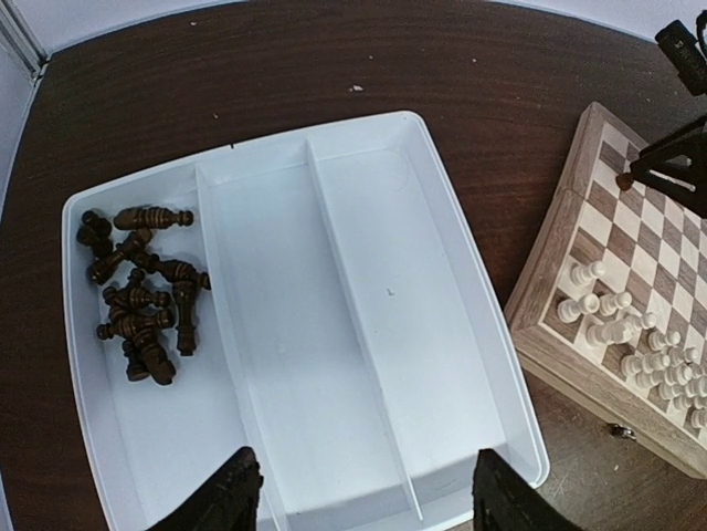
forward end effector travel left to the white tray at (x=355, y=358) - 0.130 m
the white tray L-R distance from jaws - left 0.008 m
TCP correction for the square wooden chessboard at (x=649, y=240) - right 0.253 m, up 0.005 m
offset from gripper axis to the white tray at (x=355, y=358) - left 0.008 m, down 0.060 m
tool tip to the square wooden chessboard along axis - 0.196 m
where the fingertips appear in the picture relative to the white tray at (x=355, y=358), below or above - below
